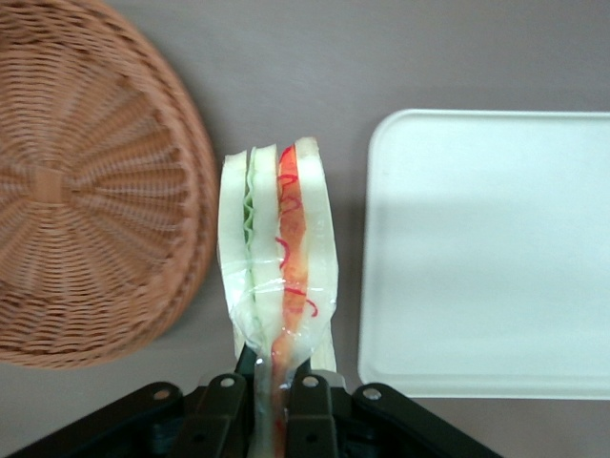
The depth of the basket at <86, 181> is 0.302 m.
Out of the wrapped sandwich at <277, 246> and the tray at <496, 248>, closest to the camera is the wrapped sandwich.
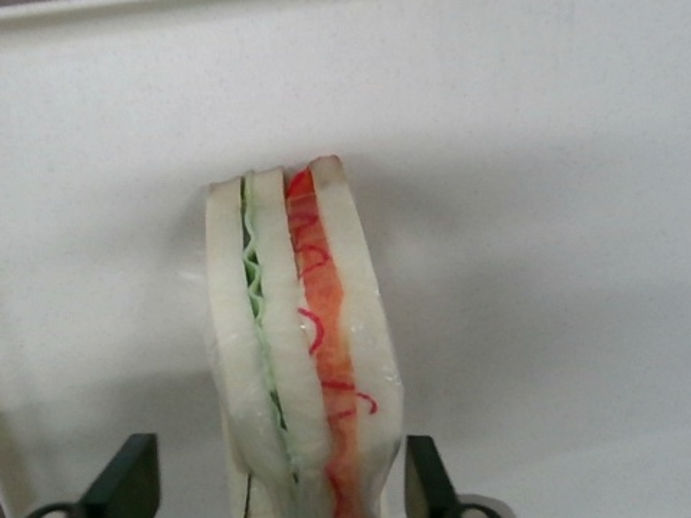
The depth of the sandwich at <301, 396> is 0.140 m.
Out of point <10, 15> and point <552, 202>, closest to the camera is point <10, 15>.
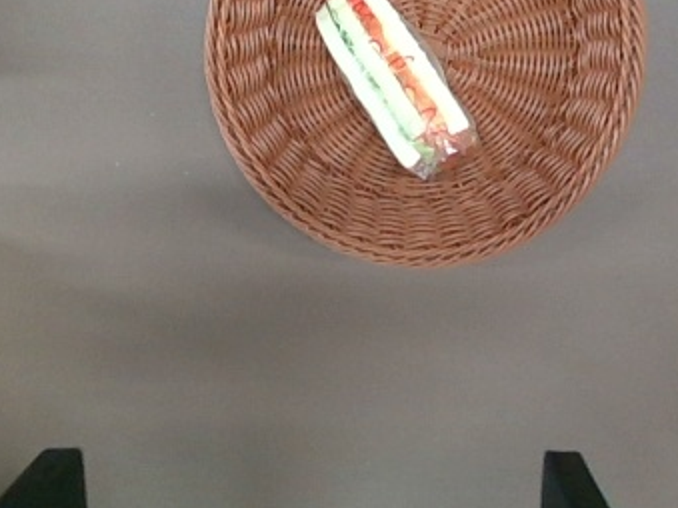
The depth of the table at <93, 327> is 0.646 m.
Out of the basket at <531, 175> and the sandwich at <393, 73>, closest to the camera is the sandwich.
